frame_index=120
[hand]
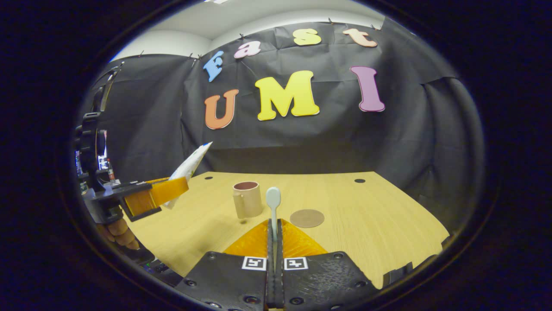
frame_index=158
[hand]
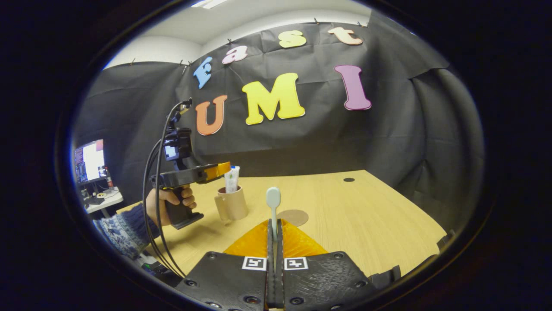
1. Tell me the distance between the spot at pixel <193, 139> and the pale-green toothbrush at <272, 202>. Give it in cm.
107.1cm.
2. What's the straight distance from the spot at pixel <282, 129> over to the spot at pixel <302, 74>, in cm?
38.6cm.
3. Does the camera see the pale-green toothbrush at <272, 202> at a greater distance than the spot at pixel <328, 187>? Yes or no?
No.
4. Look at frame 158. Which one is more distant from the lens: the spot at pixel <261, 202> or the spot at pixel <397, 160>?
The spot at pixel <397, 160>.
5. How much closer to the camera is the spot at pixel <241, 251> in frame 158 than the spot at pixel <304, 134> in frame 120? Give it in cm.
61.4cm.
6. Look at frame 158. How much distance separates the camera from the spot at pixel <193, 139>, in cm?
94.2cm.
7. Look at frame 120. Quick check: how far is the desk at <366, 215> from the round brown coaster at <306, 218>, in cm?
16.8cm.
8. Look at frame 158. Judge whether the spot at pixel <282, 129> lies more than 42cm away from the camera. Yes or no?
Yes.
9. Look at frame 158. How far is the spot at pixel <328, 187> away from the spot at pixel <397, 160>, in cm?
45.8cm.
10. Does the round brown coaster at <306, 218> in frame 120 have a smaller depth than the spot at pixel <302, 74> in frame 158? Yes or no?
Yes.
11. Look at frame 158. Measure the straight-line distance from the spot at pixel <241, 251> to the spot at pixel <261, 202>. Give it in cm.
40.1cm.
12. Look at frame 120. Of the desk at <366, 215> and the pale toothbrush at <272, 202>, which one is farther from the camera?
The desk.
